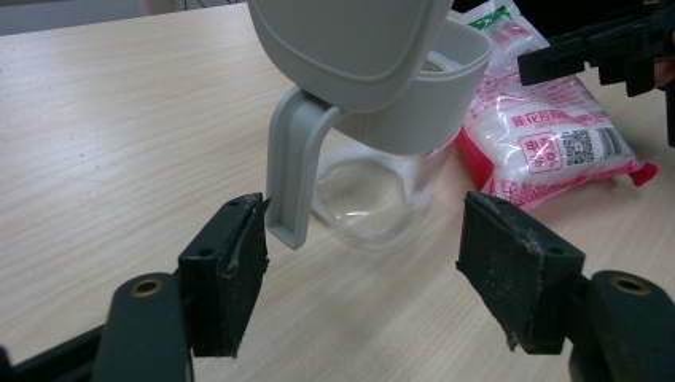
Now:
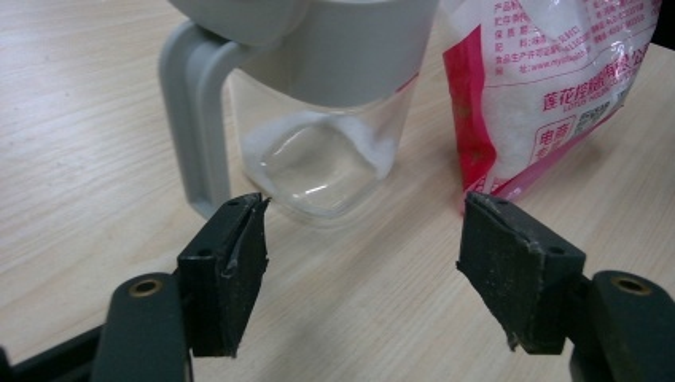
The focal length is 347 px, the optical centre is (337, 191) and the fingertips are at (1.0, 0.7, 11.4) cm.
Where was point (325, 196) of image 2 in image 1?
[372, 223]
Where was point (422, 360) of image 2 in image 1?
[465, 369]
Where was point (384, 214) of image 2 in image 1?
[426, 240]
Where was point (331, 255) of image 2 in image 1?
[382, 275]
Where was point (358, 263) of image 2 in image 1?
[408, 283]
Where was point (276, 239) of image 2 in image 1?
[333, 260]
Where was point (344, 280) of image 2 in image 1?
[394, 298]
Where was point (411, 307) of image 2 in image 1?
[453, 323]
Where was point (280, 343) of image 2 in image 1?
[345, 350]
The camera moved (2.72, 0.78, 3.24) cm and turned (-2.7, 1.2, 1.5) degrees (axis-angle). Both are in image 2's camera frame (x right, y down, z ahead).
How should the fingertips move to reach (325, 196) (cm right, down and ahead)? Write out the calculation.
Match in image 1: (372, 223)
Lens distortion: small
Without the rotation = (372, 223) rotated by (2.7, -1.2, -1.5) degrees = (365, 206)
Disparity in x = 365 - 325 = 40 px
Pixels from centre = 365 - 337 = 28 px
Depth = (focal length × move right - pixels from centre × move ahead) / disparity = (347 × 2.72 - 28 × 3.24) / 40 = (943.84 - 90.72) / 40 = 853.12 / 40 = 21.3 cm
Right of the camera = (x - centre x) × depth / focal length = (325 - 337) × 21.3 / 347 = -0.7 cm
Down from the camera = (y - centre y) × depth / focal length = (196 - 191) × 21.3 / 347 = 0.3 cm
Offset = (right, down, depth) - fingertips = (-0.7, 0.3, 21.3) - (1.0, 0.7, 11.4) = (-1.7, -0.4, 9.9) cm
If I closed now, would that point be between the fingertips? no
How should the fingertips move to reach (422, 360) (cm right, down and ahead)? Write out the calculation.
Match in image 1: (465, 369)
Lens distortion: small
Without the rotation = (465, 369) rotated by (2.7, -1.2, -1.5) degrees = (458, 344)
Disparity in x = 458 - 422 = 36 px
Pixels from centre = 458 - 337 = 121 px
Depth = (focal length × move right - pixels from centre × move ahead) / disparity = (347 × 2.72 - 121 × 3.24) / 36 = (943.84 - 392.04) / 36 = 551.8 / 36 = 15.3 cm
Right of the camera = (x - centre x) × depth / focal length = (422 - 337) × 15.3 / 347 = 3.7 cm
Down from the camera = (y - centre y) × depth / focal length = (360 - 191) × 15.3 / 347 = 7.5 cm
Offset = (right, down, depth) - fingertips = (3.7, 7.5, 15.3) - (1.0, 0.7, 11.4) = (2.7, 6.8, 3.9) cm
If I closed now, would that point be between the fingertips? no
